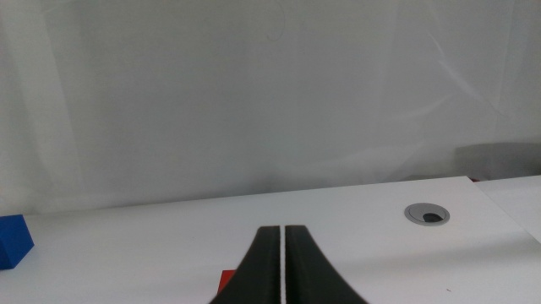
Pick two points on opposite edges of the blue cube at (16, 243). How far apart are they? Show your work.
Actual size: about 6.5 cm
Endpoints: (16, 215), (16, 265)
Apparent size = 265 - 215 = 50 px
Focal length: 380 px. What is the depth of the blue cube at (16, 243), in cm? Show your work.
Distance from the camera = focal length * actual size / apparent size = 380 * 6.5 / 50 = 49.4 cm
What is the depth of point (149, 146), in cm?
57.9
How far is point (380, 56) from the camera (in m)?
0.564
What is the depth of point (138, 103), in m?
0.553
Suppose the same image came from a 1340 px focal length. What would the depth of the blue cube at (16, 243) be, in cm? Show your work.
Distance from the camera = focal length * actual size / apparent size = 1340 * 6.5 / 50 = 174.2 cm
